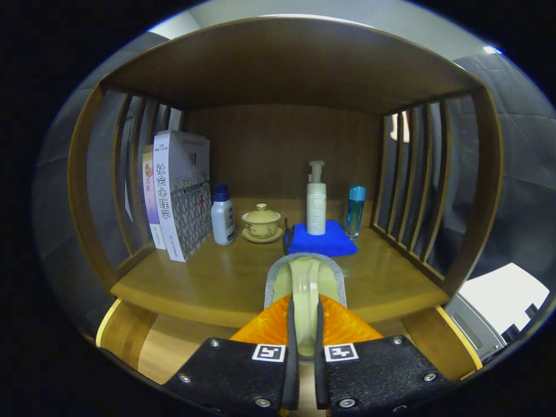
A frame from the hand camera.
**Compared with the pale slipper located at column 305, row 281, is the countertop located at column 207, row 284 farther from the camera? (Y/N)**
Y

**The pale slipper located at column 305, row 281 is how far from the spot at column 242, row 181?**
roughly 380 millimetres

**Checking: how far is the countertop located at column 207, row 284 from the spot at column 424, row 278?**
roughly 356 millimetres

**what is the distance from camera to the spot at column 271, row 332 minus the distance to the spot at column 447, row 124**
roughly -104 millimetres

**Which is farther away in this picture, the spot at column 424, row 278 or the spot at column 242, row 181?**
the spot at column 242, row 181

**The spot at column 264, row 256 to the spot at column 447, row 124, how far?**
roughly 425 millimetres

